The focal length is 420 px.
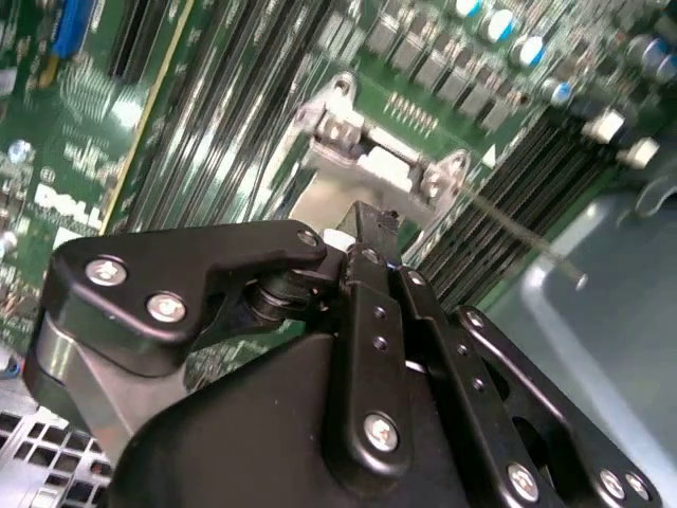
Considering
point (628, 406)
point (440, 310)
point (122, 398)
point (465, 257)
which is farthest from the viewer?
point (465, 257)

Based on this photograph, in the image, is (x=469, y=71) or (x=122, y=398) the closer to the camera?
(x=122, y=398)

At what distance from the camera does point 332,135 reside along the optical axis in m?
0.156

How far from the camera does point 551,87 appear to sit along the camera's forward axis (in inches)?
5.99

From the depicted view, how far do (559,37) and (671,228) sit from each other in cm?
8.1

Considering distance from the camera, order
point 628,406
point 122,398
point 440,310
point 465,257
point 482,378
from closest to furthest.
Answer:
point 122,398 → point 482,378 → point 440,310 → point 628,406 → point 465,257

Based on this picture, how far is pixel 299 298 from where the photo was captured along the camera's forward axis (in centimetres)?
11.1

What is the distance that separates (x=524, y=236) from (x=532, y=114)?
0.054 meters

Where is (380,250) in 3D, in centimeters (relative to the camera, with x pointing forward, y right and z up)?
(13.7, 1.4, 0.1)

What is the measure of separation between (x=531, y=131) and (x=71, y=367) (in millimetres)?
168

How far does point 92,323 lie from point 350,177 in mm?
115

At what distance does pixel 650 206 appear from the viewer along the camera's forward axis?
159 millimetres

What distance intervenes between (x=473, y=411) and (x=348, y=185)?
0.107 metres

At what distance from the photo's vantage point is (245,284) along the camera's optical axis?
10.1 cm

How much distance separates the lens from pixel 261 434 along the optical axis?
0.061 metres

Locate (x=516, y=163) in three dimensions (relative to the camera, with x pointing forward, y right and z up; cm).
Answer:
(16.6, 7.1, 3.5)

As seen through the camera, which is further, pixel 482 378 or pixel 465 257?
pixel 465 257

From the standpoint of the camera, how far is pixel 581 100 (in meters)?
0.147

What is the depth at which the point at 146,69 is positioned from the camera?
14.5 centimetres

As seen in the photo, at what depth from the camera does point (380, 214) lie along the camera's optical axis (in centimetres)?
15.9

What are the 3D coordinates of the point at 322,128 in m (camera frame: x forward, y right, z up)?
(0.155, -0.006, 0.046)
